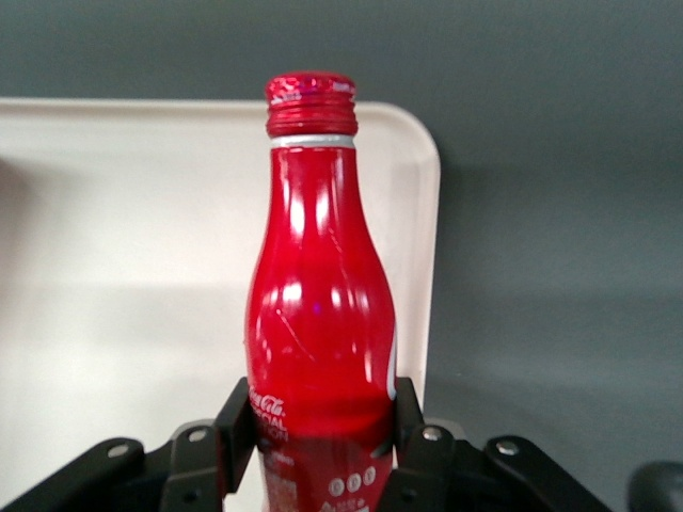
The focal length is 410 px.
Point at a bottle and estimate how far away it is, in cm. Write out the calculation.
Pixel: (321, 324)
Opposite edges: (250, 291), (388, 291)
Span in the image = 388 - 250 = 138 px
Real span ≈ 4.1 cm
Depth = focal length × real span / span in the image = 410 × 4.1 / 138 = 12.2 cm
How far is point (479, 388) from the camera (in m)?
0.22
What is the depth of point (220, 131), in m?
0.24
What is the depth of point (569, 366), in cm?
21.3
